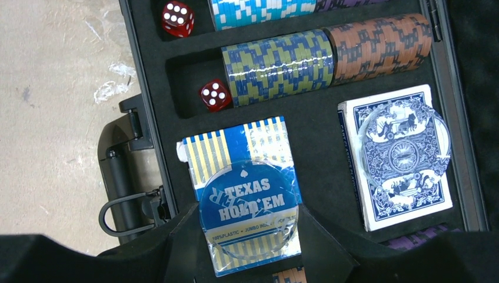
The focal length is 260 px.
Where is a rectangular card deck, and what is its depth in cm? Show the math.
Pixel: (402, 200)
Endpoints: (386, 93), (414, 218)
Span in the image = √((414 − 386)² + (218 − 93)²) = 128 px
Actual span ≈ 8.9 cm
Distance from the camera = focal length × actual span ÷ span in the image = 260 × 8.9 ÷ 128 = 18.1 cm
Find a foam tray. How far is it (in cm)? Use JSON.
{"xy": [179, 63], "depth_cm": 17.5}
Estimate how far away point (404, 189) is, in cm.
17.3
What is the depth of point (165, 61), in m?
0.17
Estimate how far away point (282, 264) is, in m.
0.17
